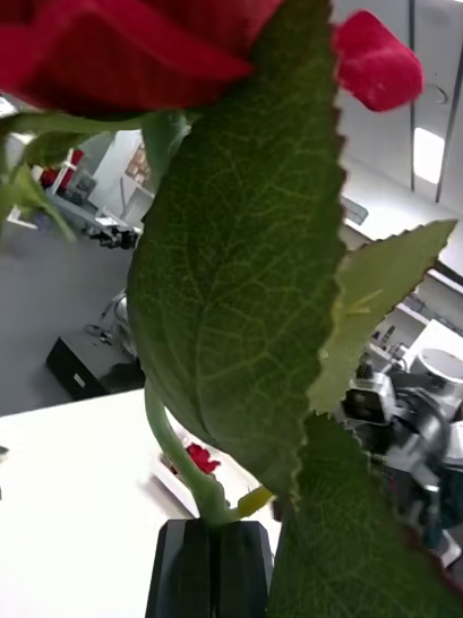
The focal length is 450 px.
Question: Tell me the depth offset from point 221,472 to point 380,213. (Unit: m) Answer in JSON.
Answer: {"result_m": 4.74}

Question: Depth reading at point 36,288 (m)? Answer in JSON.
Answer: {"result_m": 3.27}

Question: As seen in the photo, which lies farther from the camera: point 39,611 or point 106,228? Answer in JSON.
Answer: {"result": "point 106,228"}

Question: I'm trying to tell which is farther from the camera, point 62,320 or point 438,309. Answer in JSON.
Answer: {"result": "point 438,309"}

